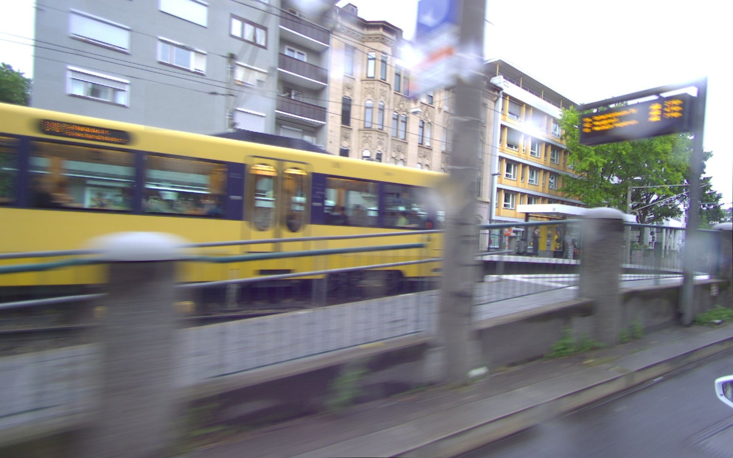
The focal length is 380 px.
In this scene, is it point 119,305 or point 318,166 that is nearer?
point 119,305

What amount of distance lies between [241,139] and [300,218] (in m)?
2.94

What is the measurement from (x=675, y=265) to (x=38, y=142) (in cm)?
1089

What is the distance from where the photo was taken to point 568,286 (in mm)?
5509

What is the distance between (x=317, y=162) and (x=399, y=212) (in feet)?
10.9

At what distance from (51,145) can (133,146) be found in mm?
1234

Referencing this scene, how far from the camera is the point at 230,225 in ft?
26.8

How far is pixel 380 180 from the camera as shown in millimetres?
10081

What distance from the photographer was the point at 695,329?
555cm

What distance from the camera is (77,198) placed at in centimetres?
689

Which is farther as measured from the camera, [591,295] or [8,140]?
[8,140]

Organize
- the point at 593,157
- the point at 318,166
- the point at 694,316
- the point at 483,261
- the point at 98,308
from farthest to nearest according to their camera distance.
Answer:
the point at 593,157
the point at 318,166
the point at 98,308
the point at 694,316
the point at 483,261

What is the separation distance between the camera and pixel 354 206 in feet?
37.6

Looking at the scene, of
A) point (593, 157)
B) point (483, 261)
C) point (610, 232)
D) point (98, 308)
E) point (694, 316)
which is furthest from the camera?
point (593, 157)

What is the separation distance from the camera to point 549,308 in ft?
13.9

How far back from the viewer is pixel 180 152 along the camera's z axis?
25.1 ft

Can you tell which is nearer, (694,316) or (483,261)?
(483,261)

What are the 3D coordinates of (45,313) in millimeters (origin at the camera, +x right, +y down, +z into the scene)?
(-5938, 1449, 6884)

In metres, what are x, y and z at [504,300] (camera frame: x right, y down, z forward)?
(1.70, 0.84, 4.74)

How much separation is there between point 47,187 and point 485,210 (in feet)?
25.0

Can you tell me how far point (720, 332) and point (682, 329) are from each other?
0.53 meters

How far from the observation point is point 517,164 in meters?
44.0

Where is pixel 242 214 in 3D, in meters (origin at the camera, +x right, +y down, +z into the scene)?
(-2.79, -0.37, 8.26)
